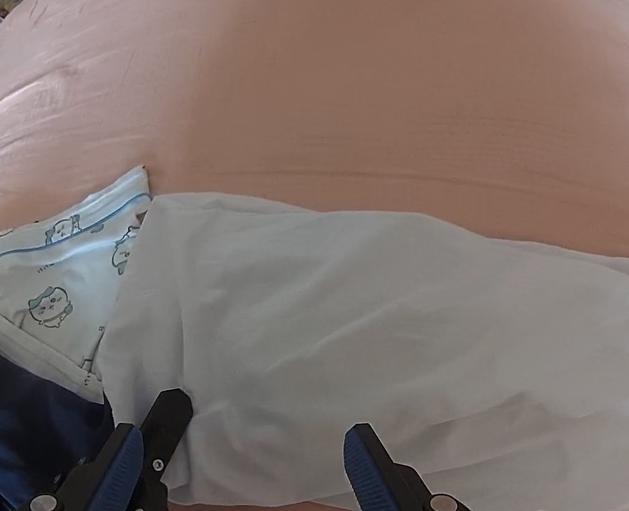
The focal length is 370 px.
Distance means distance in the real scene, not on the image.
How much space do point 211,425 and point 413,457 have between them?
10.2 cm

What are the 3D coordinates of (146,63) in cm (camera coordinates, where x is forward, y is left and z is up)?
(35.0, 16.8, 22.1)

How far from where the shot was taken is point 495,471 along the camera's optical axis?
0.164 meters

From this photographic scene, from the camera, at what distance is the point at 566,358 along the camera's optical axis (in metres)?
0.180

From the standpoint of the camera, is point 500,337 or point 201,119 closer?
point 500,337

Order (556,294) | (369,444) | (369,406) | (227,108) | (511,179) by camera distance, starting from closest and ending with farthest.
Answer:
(369,444) < (369,406) < (556,294) < (511,179) < (227,108)

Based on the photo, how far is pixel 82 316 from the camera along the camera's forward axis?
0.239 metres

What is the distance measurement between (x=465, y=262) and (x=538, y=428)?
10.1cm

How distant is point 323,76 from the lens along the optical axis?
29.3cm

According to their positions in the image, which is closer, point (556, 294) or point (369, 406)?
point (369, 406)

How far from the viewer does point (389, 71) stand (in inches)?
11.24

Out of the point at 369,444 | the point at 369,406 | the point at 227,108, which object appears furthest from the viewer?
the point at 227,108

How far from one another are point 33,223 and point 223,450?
0.895 ft

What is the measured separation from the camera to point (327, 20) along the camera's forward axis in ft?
1.063

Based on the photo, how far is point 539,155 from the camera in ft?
0.783

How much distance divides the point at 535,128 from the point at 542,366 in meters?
0.178

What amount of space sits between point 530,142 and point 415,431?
0.221 meters

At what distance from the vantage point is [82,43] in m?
0.415

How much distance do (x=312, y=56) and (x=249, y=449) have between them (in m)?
0.307

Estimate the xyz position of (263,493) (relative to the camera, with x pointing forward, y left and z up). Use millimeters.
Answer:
(159, 22, -116)

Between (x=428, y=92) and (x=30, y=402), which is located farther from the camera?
(x=428, y=92)

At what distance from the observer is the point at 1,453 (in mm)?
164

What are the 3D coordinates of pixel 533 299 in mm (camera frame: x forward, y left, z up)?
(192, -127, -18)
